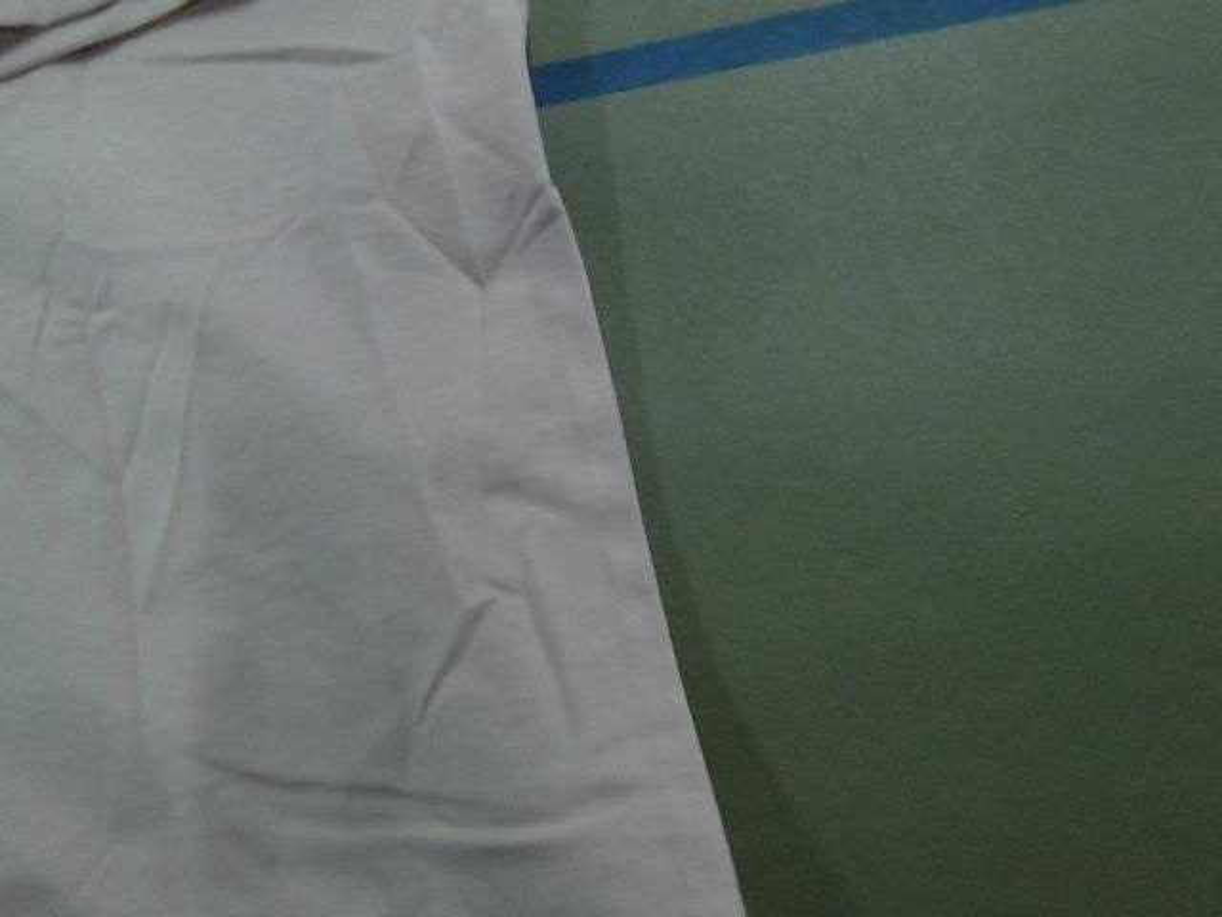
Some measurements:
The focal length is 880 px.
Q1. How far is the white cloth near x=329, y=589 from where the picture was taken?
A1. Seen from the camera, the white cloth near x=329, y=589 lies at a depth of 18.0 centimetres.

